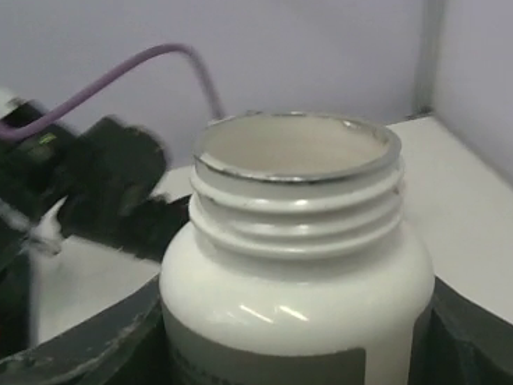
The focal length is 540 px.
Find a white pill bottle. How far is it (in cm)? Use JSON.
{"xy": [297, 278], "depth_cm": 8.1}
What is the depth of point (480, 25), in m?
0.890
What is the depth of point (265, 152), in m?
0.088
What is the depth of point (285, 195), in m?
0.075
